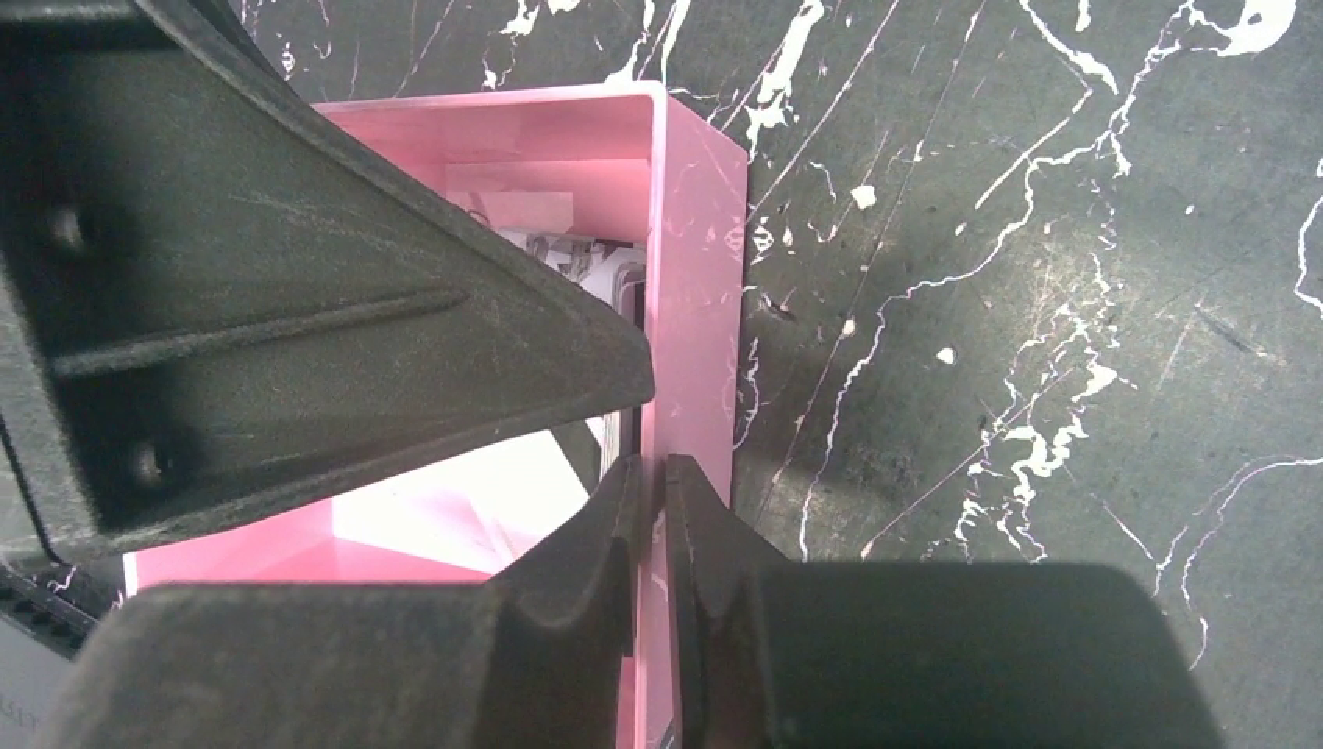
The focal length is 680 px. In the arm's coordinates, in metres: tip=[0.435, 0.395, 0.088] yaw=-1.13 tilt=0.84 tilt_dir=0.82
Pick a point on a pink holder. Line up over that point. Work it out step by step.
Pink holder: pixel (562, 164)
Spot straight below the gripper: (715, 433)
Offset right in the picture: about -0.047 m
Offset up in the picture: about 0.078 m
Picture right, in the arm's axes = (cos(yaw), sin(yaw)) = (cos(-1.13), sin(-1.13)) = (0.427, -0.904)
Picture up, in the arm's axes = (-sin(yaw), cos(yaw)) = (0.904, 0.427)
Move = offset right * picture right + offset up * picture up = -0.047 * (0.427, -0.904) + 0.078 * (0.904, 0.427) = (0.050, 0.076) m
New position = tip + move = (0.435, 0.395) + (0.050, 0.076) = (0.485, 0.471) m
Distance to move = sqrt(0.050^2 + 0.076^2) = 0.091 m
Lined up to begin with (within 0.02 m)? 0.091 >= 0.02, so no
